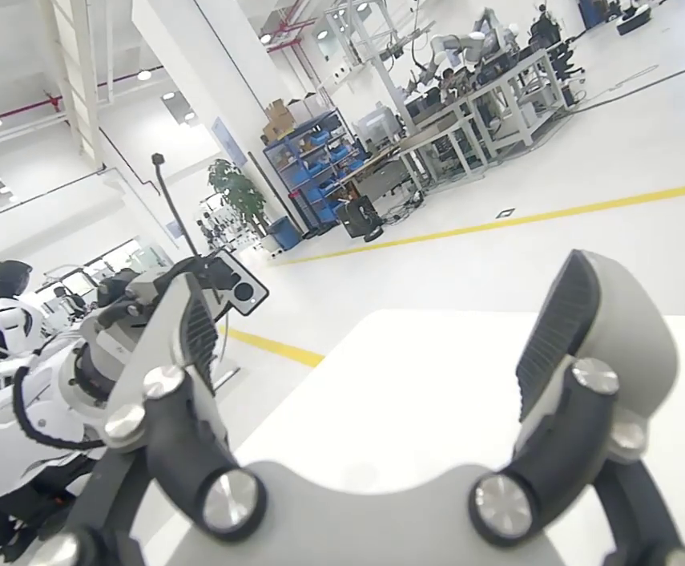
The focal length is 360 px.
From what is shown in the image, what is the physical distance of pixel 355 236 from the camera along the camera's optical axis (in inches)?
162.81

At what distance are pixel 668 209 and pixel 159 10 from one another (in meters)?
5.56

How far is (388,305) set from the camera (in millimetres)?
2357

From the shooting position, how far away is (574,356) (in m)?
0.07

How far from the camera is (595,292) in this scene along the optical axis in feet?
0.24

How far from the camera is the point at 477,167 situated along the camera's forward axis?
3.78m

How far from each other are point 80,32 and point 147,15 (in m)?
1.35

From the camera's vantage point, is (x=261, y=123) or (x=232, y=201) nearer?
(x=261, y=123)

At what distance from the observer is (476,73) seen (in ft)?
11.03

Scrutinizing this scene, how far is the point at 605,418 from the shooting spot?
0.207ft

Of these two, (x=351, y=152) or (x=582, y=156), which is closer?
(x=582, y=156)

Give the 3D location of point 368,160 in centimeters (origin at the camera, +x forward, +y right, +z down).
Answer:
(403.4, 32.6, -144.6)

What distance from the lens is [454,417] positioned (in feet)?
1.49

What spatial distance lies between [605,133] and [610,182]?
0.99 m

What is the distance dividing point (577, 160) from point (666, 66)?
1797mm

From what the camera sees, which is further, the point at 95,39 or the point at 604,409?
the point at 95,39

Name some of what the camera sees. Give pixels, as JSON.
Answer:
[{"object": "tie", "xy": [175, 207]}]

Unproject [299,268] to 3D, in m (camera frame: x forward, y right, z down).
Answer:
(4.324, -0.487, -0.201)
